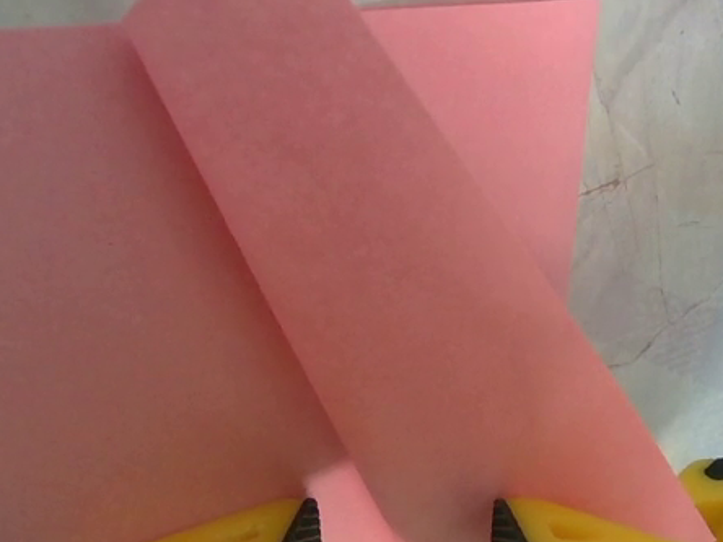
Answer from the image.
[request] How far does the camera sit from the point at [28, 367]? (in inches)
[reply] 2.4 in
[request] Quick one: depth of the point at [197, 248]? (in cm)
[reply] 6.9 cm
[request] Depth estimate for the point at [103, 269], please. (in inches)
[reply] 2.5 in
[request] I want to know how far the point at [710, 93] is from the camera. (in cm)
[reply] 13.4 cm
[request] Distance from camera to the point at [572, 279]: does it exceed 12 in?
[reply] no
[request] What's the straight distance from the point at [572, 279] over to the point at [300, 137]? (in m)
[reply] 0.070 m
